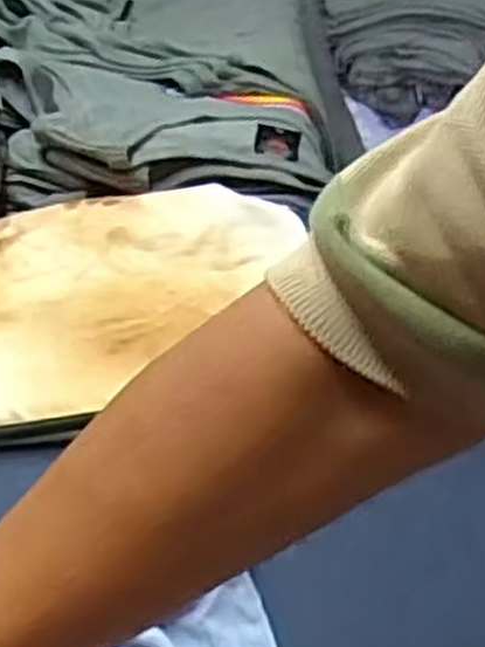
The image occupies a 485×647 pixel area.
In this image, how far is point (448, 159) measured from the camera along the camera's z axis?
252 mm

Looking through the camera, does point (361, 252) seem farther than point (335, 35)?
No

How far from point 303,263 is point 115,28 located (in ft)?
3.013

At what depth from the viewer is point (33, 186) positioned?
2.612ft

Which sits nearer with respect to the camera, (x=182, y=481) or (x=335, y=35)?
(x=182, y=481)

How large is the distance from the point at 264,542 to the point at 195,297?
16.91 inches

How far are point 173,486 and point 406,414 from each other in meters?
0.071

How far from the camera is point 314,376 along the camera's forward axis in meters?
0.273

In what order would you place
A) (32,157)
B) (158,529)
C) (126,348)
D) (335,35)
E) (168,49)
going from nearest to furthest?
(158,529) → (126,348) → (32,157) → (168,49) → (335,35)

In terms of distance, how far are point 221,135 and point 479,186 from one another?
2.041ft

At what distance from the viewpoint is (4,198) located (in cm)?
79.2

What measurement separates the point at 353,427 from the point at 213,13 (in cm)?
103.9

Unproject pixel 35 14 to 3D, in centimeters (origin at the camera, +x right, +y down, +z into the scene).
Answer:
(-24.4, -36.4, 108.0)

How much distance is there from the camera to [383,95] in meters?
1.530

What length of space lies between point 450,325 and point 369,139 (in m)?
1.369

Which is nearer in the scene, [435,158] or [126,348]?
[435,158]

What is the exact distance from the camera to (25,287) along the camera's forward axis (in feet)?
2.362

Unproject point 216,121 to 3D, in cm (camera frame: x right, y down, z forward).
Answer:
(-2.5, -19.2, 87.7)

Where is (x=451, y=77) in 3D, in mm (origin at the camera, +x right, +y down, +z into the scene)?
(336, -395, 1501)

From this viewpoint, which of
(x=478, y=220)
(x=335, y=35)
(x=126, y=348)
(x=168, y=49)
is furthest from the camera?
(x=335, y=35)

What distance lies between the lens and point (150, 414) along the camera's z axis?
10.88 inches

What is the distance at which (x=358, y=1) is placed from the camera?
1.487 meters

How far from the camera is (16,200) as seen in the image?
31.34 inches
